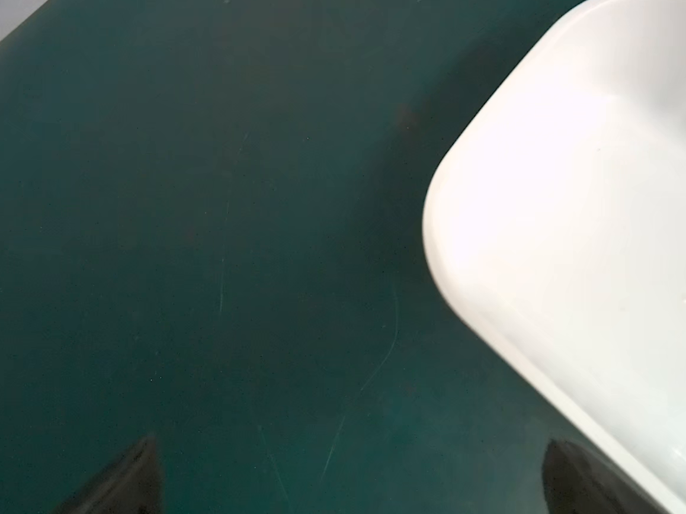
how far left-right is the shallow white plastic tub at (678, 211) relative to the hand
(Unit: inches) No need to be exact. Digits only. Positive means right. 6
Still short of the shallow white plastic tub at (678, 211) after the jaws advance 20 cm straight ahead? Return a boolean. False
